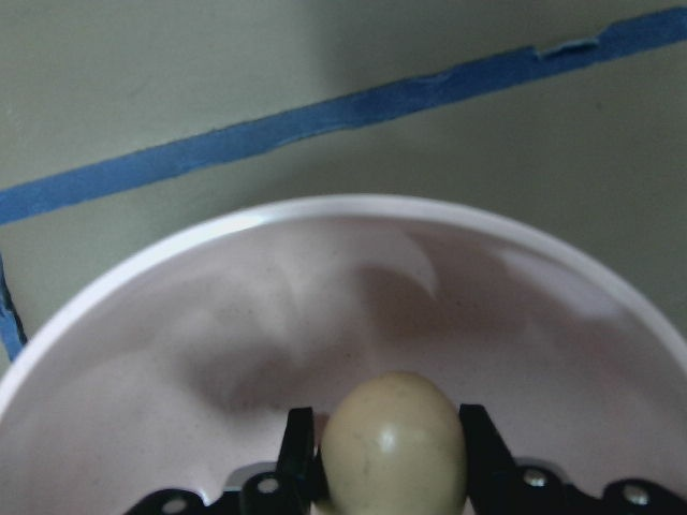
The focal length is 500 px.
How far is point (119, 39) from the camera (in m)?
0.140
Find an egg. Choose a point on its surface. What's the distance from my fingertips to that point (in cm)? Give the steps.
Where the fingertips would meet: at (384, 437), depth ~ 16.0 cm
Egg: at (392, 445), depth ~ 12.2 cm
Ahead = object depth - fingertip depth = 12.2 - 16.0 = -3.8 cm
Right of the fingertips ~ -0.1 cm
Down from the fingertips ~ -1.2 cm
Total distance = sqrt(ahead**2 + right**2 + down**2) = sqrt((-3.8)**2 + (-0.1)**2 + (-1.2)**2) = 4.0 cm
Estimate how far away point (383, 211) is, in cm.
14.0
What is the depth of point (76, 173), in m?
0.146
